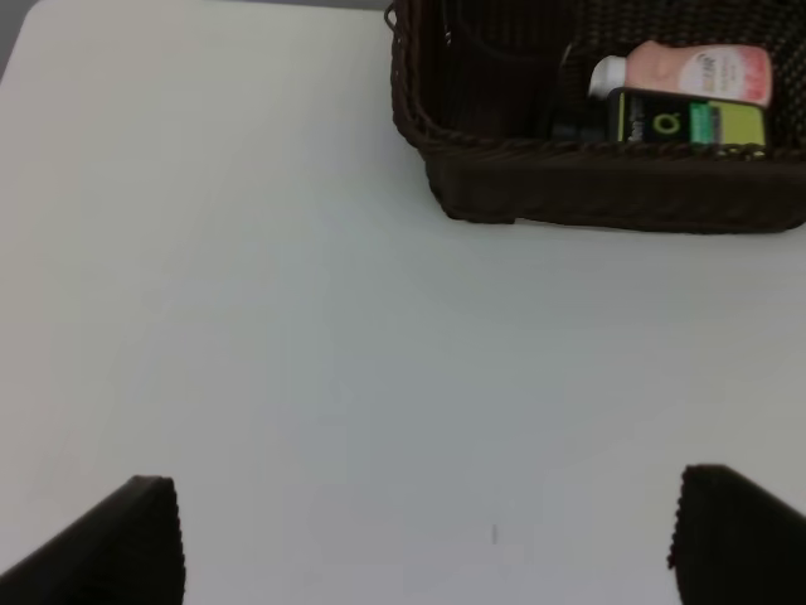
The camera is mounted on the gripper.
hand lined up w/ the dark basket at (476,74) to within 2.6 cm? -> nope
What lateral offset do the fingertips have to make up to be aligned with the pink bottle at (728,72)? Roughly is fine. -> 20 cm to the right
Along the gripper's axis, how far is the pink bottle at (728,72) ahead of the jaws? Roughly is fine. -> 39 cm
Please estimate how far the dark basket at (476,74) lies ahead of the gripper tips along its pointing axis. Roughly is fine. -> 40 cm
